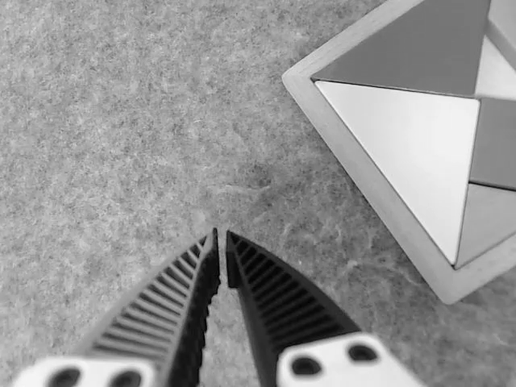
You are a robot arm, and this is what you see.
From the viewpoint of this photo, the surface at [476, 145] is 15cm away.
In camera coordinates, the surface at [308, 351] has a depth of 7cm.
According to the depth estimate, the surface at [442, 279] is 14cm from the camera.
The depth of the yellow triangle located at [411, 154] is 15cm.
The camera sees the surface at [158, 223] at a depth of 18cm.
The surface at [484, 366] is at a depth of 14cm.
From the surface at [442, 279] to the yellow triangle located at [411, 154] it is 5cm.
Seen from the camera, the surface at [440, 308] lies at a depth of 15cm.
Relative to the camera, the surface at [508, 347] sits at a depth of 14cm.
